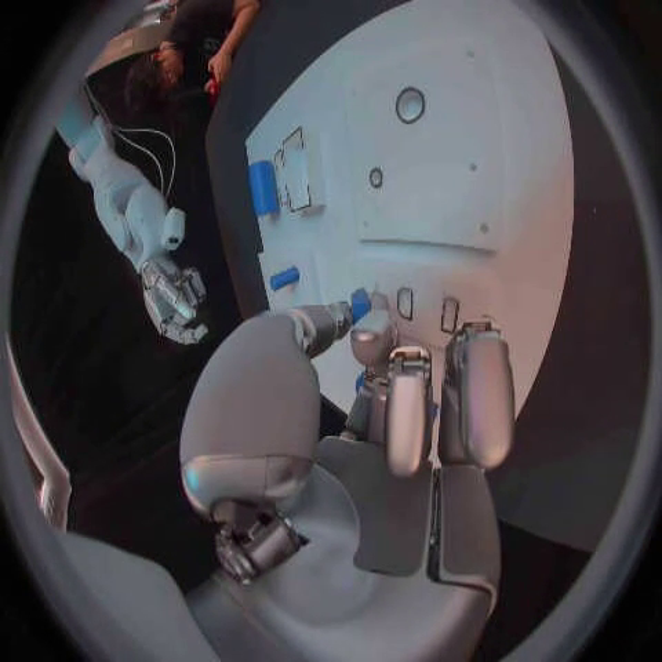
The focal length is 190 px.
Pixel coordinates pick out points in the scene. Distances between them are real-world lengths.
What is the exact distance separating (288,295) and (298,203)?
117 mm

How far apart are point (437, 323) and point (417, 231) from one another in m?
0.059

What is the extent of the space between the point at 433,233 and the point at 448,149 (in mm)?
48

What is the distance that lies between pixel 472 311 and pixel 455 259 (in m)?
0.032

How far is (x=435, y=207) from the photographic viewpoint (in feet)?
0.341

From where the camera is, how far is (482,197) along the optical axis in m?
0.080

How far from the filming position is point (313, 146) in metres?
0.148

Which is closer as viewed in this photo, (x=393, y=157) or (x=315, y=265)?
(x=393, y=157)

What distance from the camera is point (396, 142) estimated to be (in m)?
0.102

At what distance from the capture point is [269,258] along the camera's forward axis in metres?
0.290

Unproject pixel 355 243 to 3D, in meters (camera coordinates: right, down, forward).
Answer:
(0.021, -0.067, 0.168)

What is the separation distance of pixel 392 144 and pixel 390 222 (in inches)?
1.92

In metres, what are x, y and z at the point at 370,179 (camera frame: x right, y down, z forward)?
(0.030, -0.096, 0.129)

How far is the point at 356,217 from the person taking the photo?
154 mm

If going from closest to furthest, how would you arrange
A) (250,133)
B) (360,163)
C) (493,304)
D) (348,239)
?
(493,304)
(360,163)
(348,239)
(250,133)

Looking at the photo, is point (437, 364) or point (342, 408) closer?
point (437, 364)

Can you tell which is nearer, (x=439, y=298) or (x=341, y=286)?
(x=439, y=298)

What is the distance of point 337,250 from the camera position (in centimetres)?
18.7

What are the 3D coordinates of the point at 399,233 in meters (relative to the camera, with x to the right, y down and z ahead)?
(0.050, -0.060, 0.130)

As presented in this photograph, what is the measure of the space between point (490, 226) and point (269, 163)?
248 millimetres

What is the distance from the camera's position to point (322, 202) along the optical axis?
0.172m

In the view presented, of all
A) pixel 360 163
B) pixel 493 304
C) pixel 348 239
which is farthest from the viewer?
pixel 348 239

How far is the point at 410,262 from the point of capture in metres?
0.136
